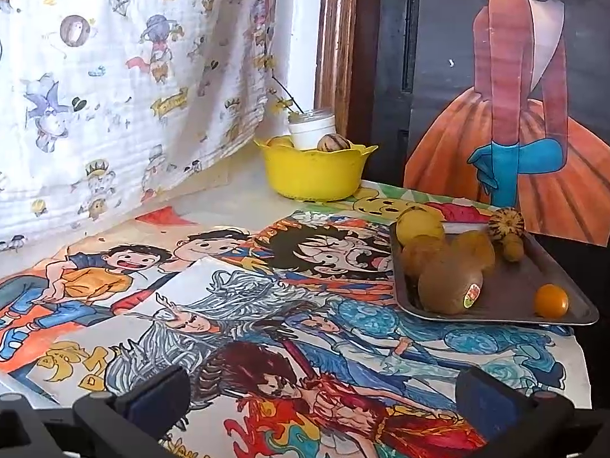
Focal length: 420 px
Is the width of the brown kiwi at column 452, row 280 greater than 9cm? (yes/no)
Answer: No.
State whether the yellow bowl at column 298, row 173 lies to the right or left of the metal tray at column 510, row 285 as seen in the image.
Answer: Left.
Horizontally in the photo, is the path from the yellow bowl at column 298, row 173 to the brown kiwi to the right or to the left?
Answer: Right.
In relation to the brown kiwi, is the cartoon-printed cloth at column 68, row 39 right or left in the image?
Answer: Left.
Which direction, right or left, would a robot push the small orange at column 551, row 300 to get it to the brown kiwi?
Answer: Left.
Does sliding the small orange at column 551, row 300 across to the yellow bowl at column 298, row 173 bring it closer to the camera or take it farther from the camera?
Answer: Farther.
